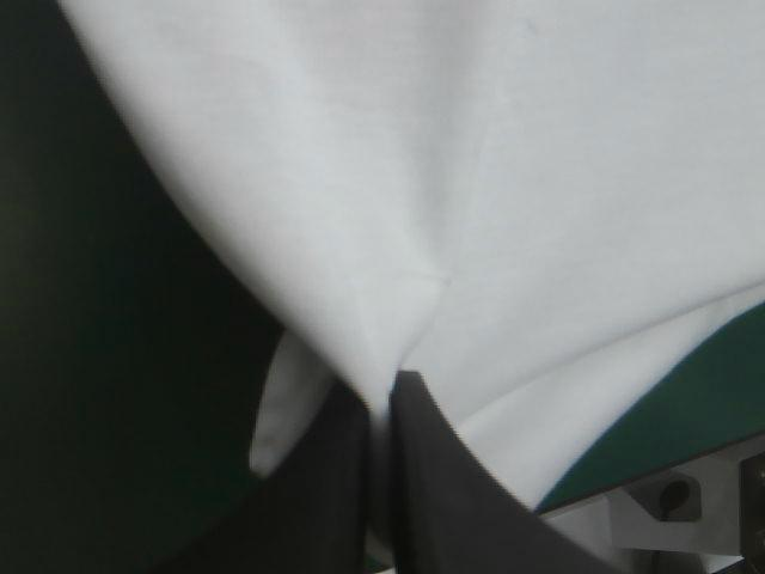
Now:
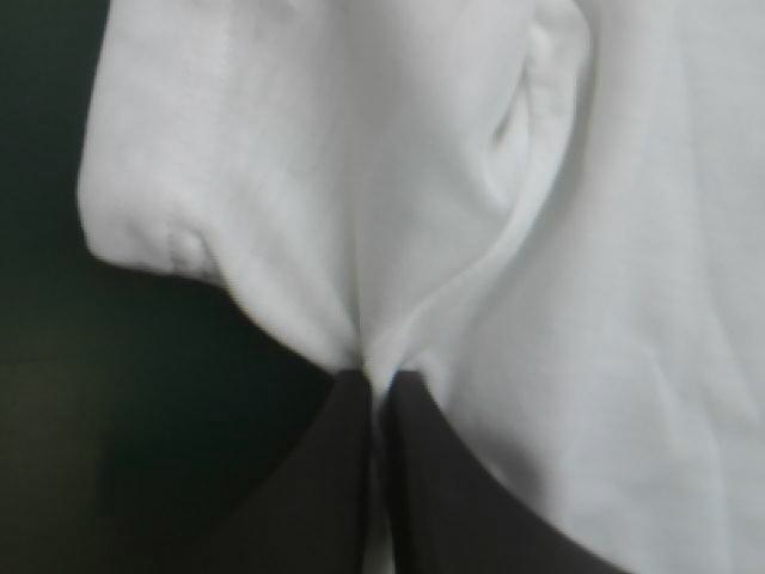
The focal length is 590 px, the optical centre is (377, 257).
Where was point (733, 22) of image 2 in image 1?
out of view
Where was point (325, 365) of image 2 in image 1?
moved
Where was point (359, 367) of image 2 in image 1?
moved
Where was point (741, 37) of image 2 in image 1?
out of view
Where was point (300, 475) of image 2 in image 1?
on the gripper
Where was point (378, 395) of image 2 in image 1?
on the gripper
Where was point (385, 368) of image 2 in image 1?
moved
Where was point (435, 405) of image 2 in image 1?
on the gripper
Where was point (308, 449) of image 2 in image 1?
on the gripper
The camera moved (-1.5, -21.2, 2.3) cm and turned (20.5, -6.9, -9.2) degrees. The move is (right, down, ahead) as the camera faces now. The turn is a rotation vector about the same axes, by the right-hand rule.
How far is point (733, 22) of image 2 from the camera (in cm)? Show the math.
In image 1: out of view, so can't triangulate
Estimated depth ≈ 14.6 cm
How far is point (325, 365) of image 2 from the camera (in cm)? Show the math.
In image 1: it moved, so can't triangulate
Estimated depth ≈ 12.5 cm
